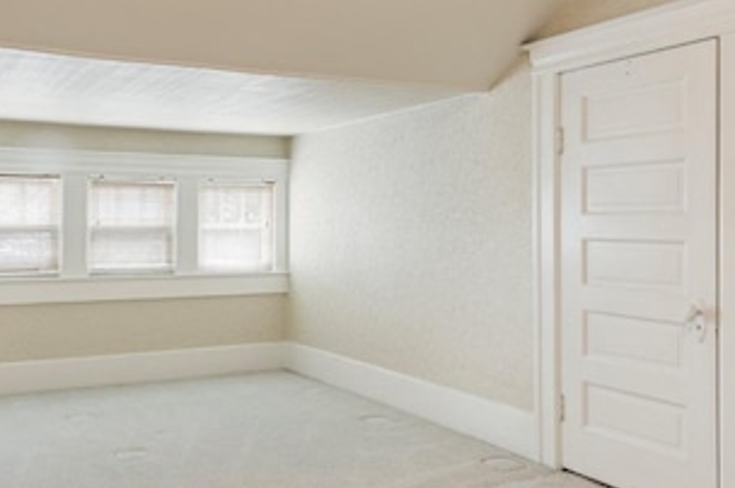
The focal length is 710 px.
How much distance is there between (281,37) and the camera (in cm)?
339

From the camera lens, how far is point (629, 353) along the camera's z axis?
355 centimetres

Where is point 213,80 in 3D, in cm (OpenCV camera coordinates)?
(-85, -89, 379)

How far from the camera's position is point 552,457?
3.87 meters

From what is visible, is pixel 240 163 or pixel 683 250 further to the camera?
pixel 240 163

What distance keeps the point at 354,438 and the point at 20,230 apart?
300 cm

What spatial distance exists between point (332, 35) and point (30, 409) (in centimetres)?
323

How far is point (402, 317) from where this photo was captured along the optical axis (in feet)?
16.4

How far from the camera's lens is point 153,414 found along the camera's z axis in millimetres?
4591

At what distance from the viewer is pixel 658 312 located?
3410 mm

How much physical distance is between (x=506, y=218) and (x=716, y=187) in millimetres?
1202

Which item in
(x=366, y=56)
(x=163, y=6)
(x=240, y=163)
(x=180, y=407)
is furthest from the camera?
(x=240, y=163)

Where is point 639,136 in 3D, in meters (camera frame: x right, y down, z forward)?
(1.20, -0.49, 3.45)

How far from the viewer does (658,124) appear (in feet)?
11.1

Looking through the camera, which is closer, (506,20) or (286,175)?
(506,20)

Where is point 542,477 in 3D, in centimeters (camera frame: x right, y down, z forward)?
(85, 117, 374)

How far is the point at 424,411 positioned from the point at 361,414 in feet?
1.35

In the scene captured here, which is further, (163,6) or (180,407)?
(180,407)

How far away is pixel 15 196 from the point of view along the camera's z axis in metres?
5.12

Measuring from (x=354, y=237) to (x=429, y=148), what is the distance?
1.06 m

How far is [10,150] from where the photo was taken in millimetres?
4979

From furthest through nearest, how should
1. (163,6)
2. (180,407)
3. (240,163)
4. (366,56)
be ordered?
(240,163)
(180,407)
(366,56)
(163,6)

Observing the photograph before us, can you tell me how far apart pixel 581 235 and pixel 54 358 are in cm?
387
